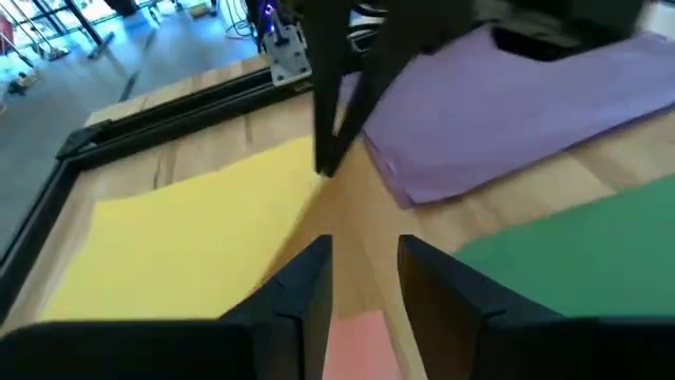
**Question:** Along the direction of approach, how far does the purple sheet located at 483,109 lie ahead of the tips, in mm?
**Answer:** About 232mm

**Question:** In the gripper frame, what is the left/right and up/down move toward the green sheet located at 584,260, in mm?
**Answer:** Right: 140mm, then down: 54mm

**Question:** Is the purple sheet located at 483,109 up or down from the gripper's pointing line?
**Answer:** Up

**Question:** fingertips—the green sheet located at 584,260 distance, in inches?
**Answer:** About 6.8in

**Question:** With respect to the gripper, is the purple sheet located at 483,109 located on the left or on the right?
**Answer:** Right

